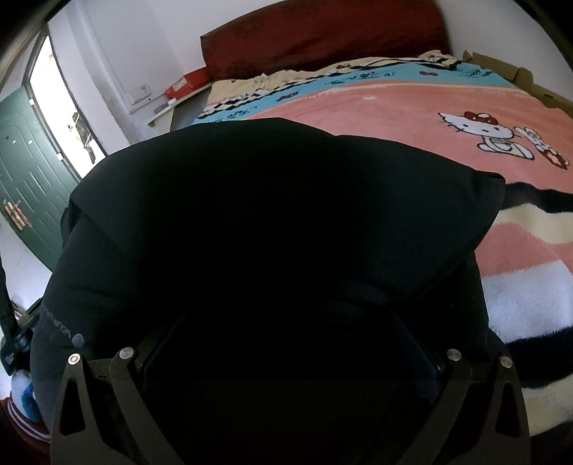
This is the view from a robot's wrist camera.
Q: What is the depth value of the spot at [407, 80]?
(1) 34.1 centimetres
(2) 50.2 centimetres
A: 2
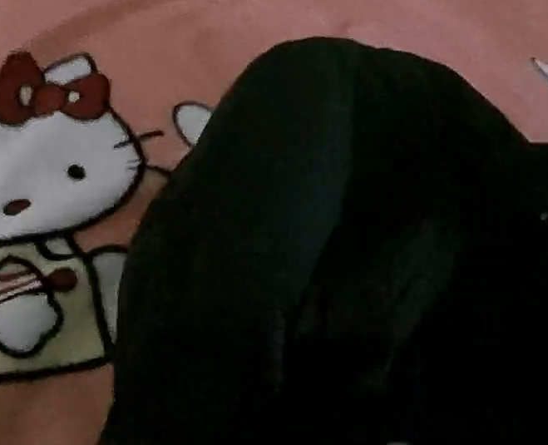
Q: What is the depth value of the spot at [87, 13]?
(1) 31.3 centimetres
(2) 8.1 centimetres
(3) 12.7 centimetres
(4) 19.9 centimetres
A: 1
